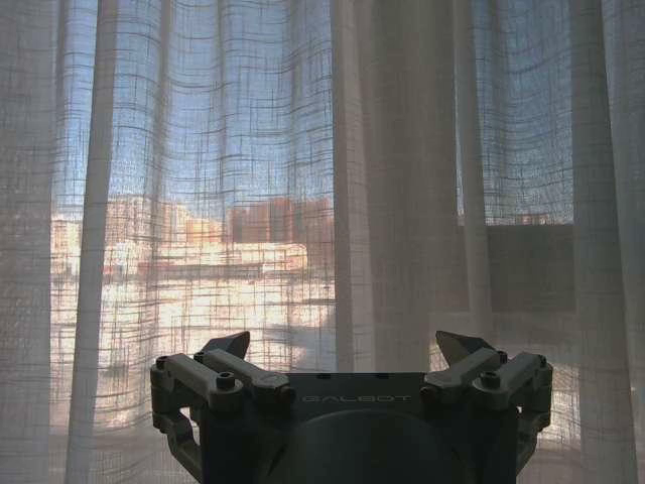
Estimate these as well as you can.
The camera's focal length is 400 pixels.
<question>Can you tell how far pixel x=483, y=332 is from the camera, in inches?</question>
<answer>105</answer>
